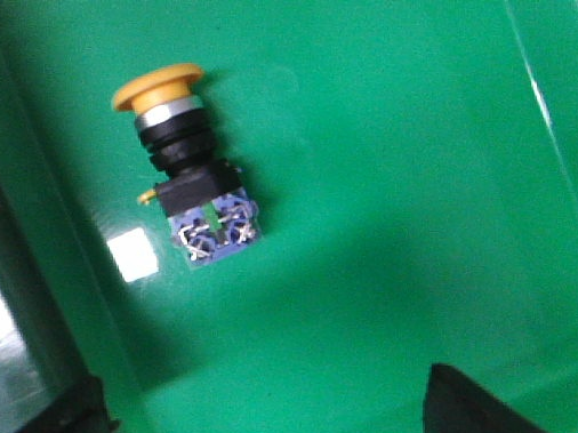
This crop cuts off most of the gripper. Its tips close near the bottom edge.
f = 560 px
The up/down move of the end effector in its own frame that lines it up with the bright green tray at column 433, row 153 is 2.7 centimeters up.
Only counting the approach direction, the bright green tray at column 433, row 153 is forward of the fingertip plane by 16.0 centimeters.
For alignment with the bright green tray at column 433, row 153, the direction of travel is right.
